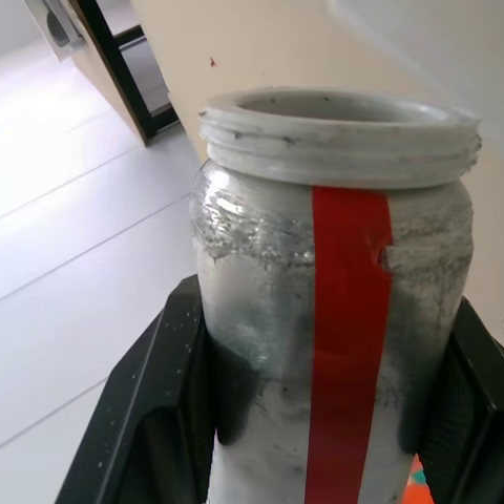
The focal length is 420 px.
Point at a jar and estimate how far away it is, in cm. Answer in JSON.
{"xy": [331, 210], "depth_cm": 5.6}
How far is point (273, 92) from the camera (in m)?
0.08
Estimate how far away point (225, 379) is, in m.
0.07
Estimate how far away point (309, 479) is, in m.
0.07
